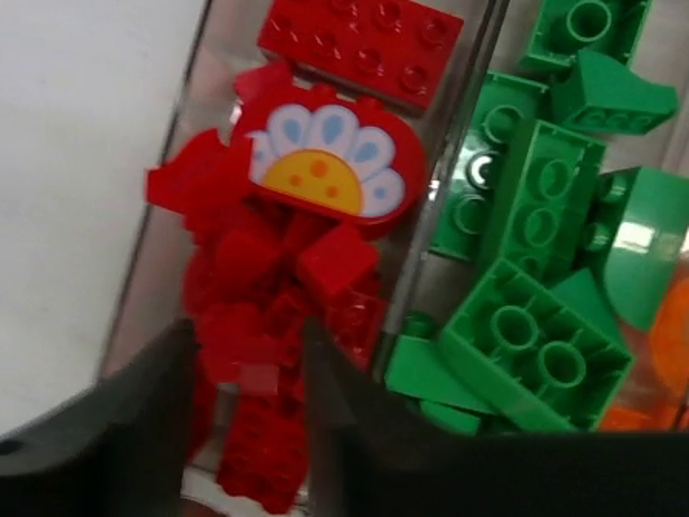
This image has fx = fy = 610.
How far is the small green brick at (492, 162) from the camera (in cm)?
20.3
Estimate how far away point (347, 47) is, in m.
0.204
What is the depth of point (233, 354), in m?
0.187
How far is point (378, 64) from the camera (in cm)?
20.2
